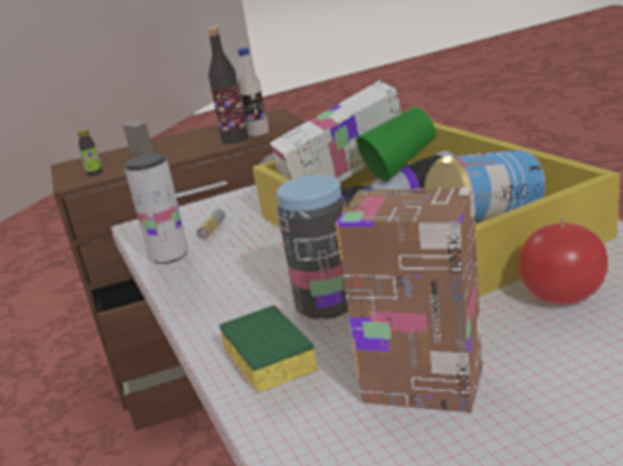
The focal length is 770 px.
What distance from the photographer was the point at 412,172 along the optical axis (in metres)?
1.008

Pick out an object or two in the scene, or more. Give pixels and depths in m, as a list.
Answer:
- sponge (268, 348): 0.702 m
- cup (396, 142): 0.959 m
- can (157, 208): 0.951 m
- box (336, 135): 1.004 m

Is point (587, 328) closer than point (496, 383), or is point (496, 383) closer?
point (496, 383)

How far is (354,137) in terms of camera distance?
3.355 ft

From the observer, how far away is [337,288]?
77.9cm

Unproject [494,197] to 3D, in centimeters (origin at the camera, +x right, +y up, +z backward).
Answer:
(18.9, 3.6, -80.8)

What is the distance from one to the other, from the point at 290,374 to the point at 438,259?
201 mm

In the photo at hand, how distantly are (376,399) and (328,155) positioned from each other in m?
0.439

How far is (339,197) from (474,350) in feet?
0.715

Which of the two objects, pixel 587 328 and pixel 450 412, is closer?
pixel 450 412

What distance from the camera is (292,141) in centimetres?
99.1

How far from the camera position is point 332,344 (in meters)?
0.749

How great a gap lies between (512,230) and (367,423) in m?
0.273

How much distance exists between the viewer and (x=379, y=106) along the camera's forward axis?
1.022m

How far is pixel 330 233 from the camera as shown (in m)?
0.755

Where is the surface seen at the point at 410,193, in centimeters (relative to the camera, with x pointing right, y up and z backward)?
(7.8, 3.1, -61.5)

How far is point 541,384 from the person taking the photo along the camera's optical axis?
25.36 inches
